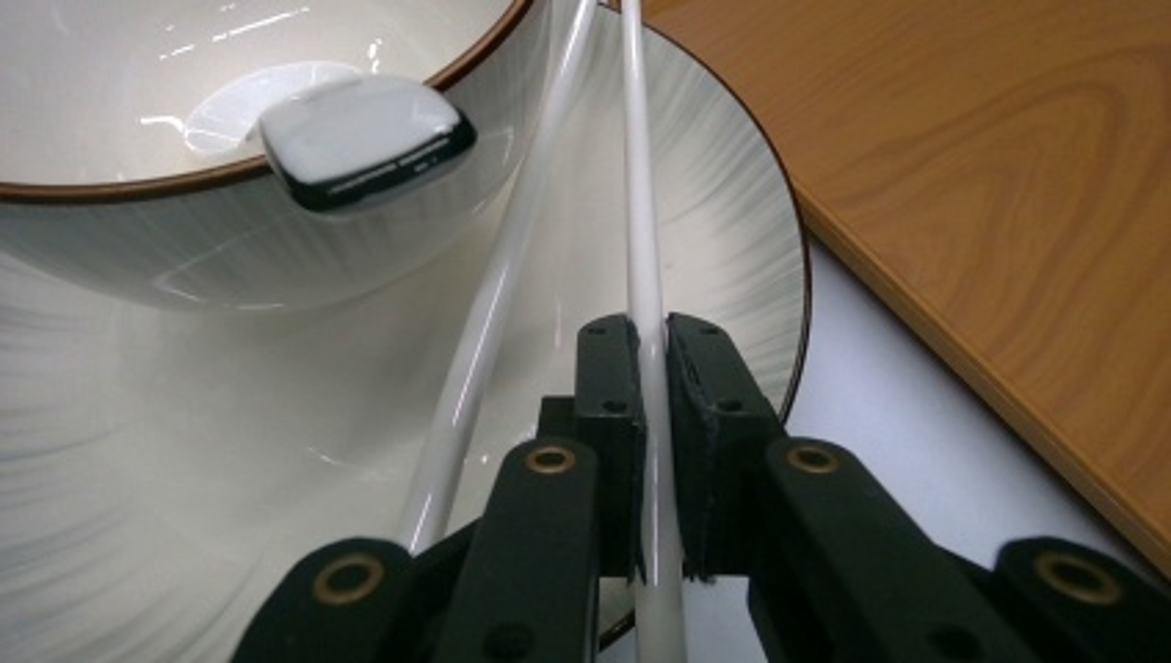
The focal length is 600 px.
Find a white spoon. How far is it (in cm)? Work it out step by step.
Location: (365, 136)
Opposite edges: (273, 170), (447, 101)
Apparent size = √((447 − 273)² + (170 − 101)²) = 187 px
Actual size ≈ 1.7 cm
Depth = focal length × actual size / apparent size = 600 × 1.7 / 187 = 5.5 cm
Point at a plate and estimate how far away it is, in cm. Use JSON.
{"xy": [277, 415], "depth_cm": 12.7}
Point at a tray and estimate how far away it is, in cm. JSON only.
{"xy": [992, 208], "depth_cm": 16.0}
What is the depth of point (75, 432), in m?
0.12
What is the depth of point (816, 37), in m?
0.19
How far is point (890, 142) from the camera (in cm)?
17.1
